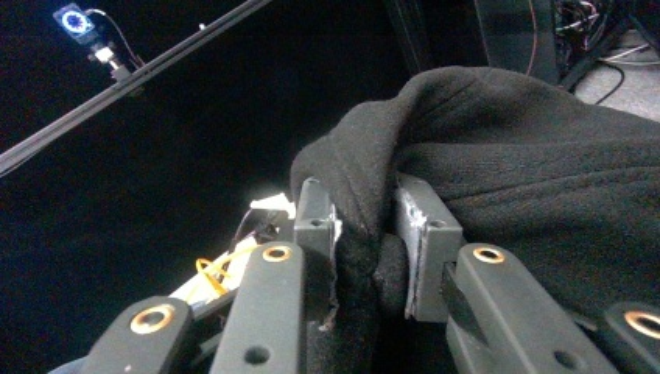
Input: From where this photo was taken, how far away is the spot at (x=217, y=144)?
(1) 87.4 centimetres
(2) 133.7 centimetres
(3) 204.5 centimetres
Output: (2)
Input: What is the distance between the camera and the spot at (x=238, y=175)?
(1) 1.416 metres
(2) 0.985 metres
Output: (1)
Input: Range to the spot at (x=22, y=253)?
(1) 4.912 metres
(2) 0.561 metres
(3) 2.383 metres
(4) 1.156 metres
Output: (4)
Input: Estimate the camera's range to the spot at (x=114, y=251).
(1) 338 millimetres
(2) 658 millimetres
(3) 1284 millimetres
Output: (3)
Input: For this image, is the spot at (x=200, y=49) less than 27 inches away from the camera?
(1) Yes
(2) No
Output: (2)
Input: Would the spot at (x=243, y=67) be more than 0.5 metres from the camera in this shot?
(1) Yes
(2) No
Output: (1)
